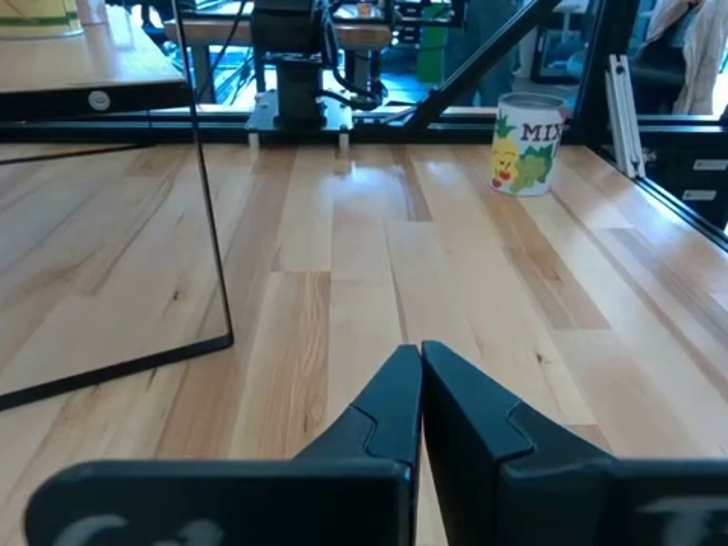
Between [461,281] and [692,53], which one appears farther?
[692,53]

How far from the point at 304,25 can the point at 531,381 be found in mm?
440

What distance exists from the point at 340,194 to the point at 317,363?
235 millimetres

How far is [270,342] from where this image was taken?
0.943ft

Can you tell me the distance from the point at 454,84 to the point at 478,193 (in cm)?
16.9

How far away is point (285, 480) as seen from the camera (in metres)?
0.04

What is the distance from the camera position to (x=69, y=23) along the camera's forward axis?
30.5 cm

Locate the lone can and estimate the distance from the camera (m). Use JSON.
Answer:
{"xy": [525, 144], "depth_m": 0.447}

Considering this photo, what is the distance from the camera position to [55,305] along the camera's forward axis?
0.31 meters

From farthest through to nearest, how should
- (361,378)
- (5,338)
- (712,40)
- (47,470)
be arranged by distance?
(712,40)
(5,338)
(361,378)
(47,470)

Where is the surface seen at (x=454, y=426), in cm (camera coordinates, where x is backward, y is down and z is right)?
(-7.6, 2.4, 1.4)

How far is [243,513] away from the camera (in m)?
0.04

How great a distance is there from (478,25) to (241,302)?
1780mm

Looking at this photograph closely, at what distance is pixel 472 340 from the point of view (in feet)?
0.96

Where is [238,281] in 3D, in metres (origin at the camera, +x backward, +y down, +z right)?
(-0.342, 0.006, -0.087)

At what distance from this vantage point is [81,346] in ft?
0.93

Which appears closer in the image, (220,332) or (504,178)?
(220,332)

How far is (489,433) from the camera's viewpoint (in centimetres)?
6.5
